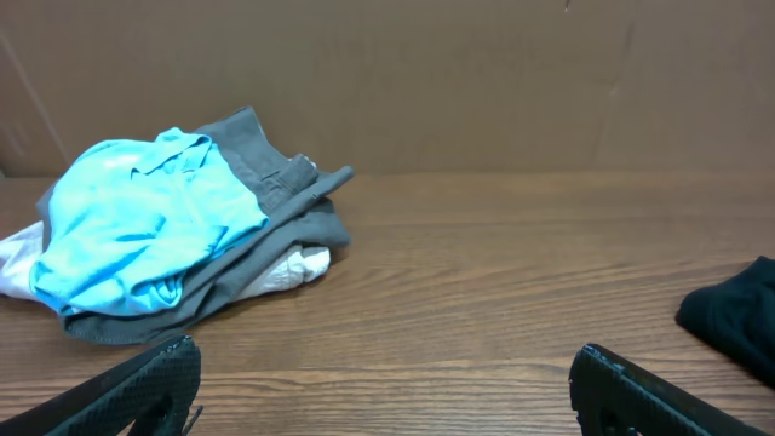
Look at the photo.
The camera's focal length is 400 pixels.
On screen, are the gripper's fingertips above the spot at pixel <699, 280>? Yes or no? No.
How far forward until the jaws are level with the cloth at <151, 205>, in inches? 9.3 in ahead.
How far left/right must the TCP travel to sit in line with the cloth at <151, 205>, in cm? For the cloth at <151, 205>: 20.4 cm left.
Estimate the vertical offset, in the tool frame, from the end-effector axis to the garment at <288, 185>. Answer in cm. Go 7.7 cm down.
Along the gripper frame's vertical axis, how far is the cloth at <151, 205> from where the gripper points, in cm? The gripper should go 6.5 cm down.
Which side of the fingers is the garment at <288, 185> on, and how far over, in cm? Best guess: 10.4 cm left.
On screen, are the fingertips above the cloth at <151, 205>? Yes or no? No.
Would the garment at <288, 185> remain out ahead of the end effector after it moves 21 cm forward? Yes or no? yes
